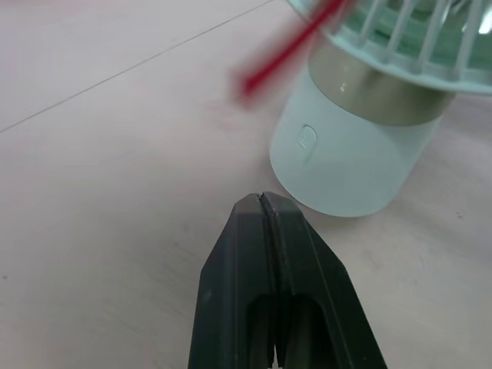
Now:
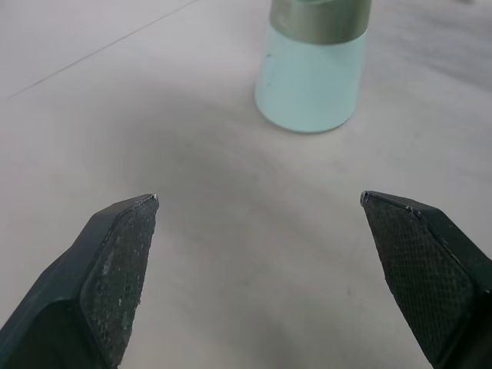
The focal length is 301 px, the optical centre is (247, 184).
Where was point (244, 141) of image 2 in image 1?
hidden
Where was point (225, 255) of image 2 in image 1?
out of view
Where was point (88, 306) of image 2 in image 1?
on the gripper
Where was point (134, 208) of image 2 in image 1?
on the gripper
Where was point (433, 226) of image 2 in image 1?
on the gripper
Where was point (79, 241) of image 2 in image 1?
on the gripper
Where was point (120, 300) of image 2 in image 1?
on the gripper
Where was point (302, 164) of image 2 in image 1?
hidden
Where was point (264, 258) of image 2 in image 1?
out of view
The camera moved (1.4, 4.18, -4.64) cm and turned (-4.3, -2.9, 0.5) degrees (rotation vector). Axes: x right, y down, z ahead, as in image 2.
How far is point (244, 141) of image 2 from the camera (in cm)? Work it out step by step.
In image 1: hidden, so can't triangulate
Depth by eye ≈ 21.9 cm
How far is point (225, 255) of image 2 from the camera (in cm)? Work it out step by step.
In image 1: out of view, so can't triangulate
Depth by eye ≈ 16.5 cm
